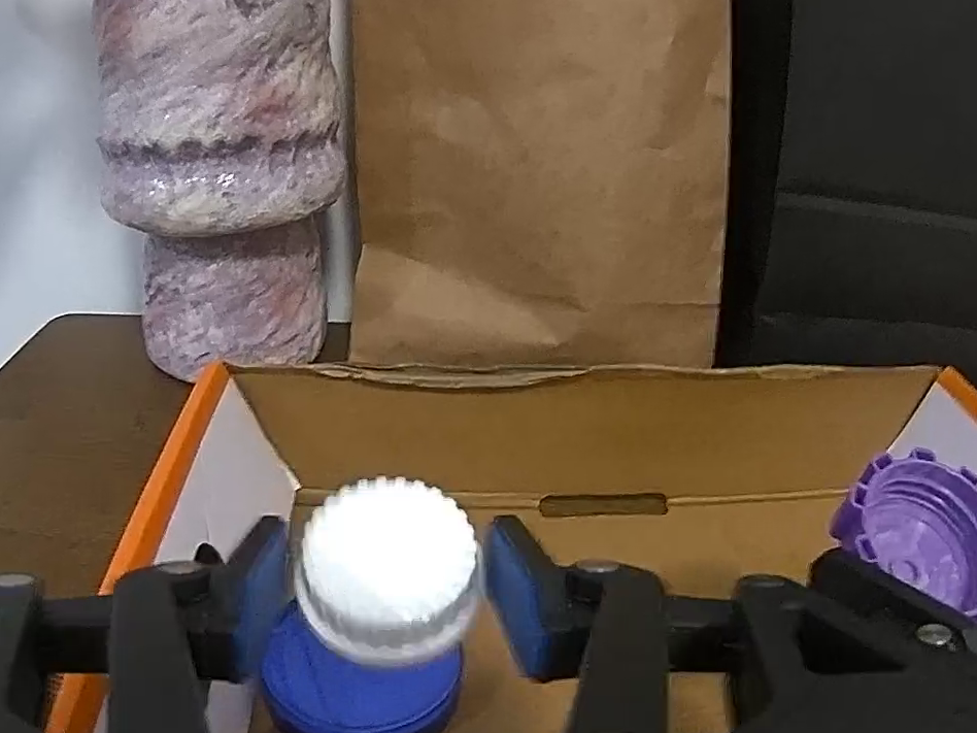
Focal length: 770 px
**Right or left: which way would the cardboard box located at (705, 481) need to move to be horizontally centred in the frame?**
left

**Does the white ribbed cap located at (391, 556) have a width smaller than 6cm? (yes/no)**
Yes.

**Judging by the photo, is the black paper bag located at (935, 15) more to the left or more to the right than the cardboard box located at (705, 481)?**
right

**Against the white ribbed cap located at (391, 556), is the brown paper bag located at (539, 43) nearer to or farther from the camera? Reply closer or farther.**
farther

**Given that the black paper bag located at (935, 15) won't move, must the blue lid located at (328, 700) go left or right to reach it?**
right

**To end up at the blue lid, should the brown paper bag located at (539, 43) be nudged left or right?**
left

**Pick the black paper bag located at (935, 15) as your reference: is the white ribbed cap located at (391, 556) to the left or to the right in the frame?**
left

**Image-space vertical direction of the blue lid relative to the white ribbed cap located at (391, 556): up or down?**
down

